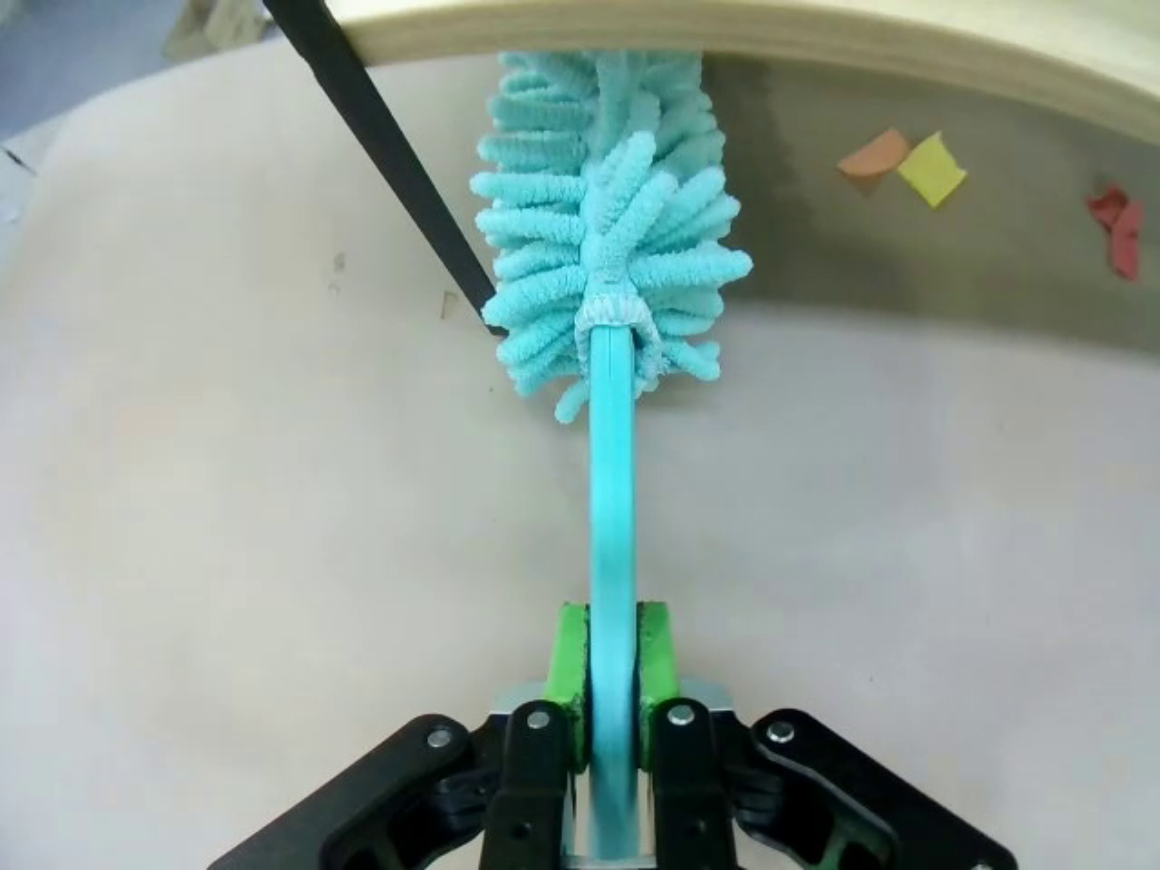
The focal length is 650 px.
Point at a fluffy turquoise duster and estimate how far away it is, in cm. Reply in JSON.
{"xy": [609, 216], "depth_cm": 13.5}
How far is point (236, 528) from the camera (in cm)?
26.0
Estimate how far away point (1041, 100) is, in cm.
9.5
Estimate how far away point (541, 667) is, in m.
0.233
